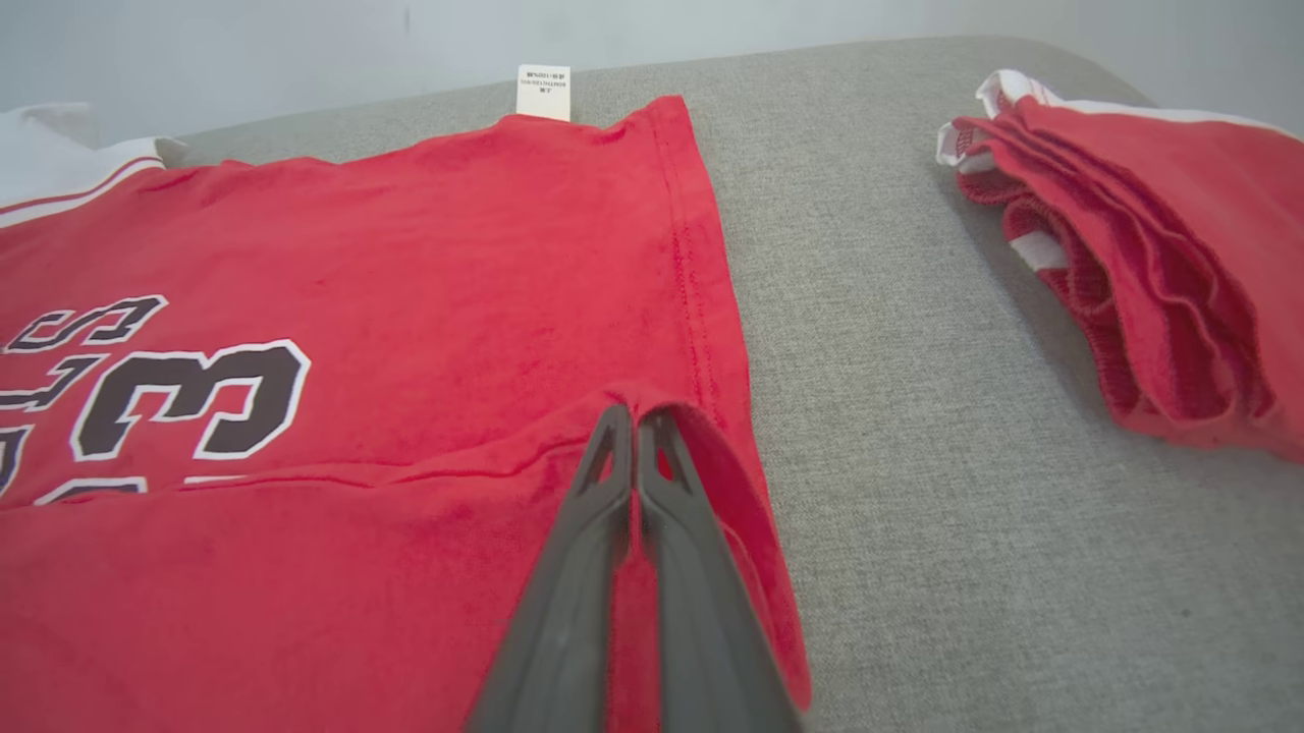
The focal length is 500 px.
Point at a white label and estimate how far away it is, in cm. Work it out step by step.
Location: (541, 79)
Edges: (518, 91), (570, 93)
Size in the image = √((570 − 518)² + (93 − 91)²) = 52 px
Physical size ≈ 2.5 cm
Distance = focal length × physical size ÷ size in the image = 500 × 2.5 ÷ 52 = 24.0 cm
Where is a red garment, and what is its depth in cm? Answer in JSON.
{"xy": [1161, 189], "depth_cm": 12.3}
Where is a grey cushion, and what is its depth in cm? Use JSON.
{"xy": [1047, 561], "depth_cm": 12.5}
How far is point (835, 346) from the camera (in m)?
0.161
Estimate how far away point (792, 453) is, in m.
0.143
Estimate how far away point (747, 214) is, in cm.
19.7
